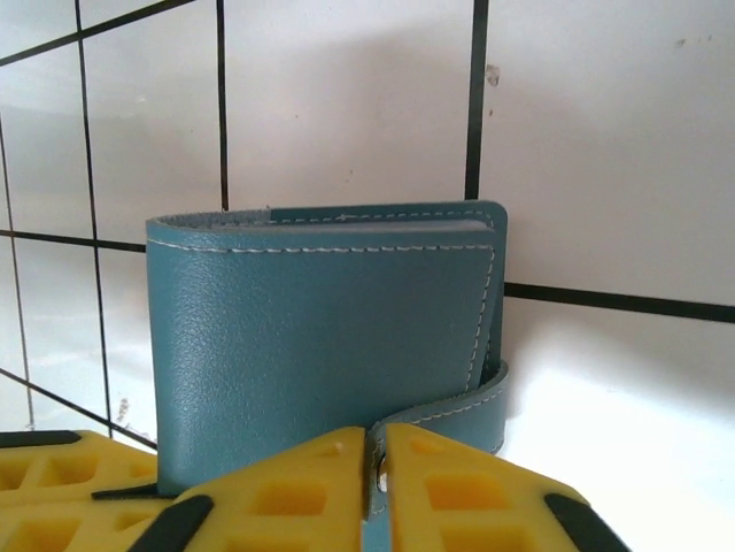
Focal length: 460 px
Distance from the fingertips to the wallet: 3 cm.
